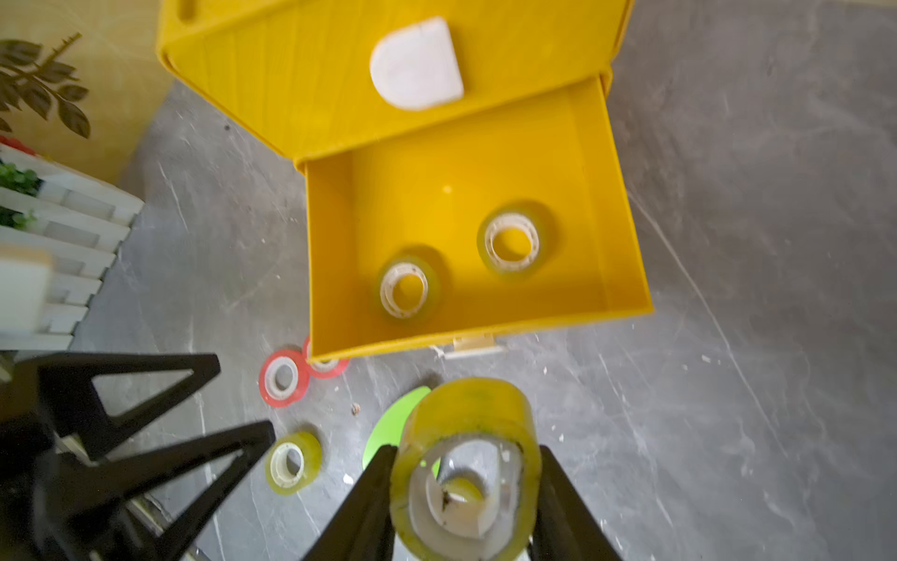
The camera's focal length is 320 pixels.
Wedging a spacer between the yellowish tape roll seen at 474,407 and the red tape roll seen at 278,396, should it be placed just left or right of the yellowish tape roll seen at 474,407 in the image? Left.
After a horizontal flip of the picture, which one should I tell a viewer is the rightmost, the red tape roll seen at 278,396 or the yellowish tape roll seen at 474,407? The red tape roll.
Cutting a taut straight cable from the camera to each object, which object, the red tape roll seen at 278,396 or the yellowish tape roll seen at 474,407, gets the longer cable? The red tape roll.
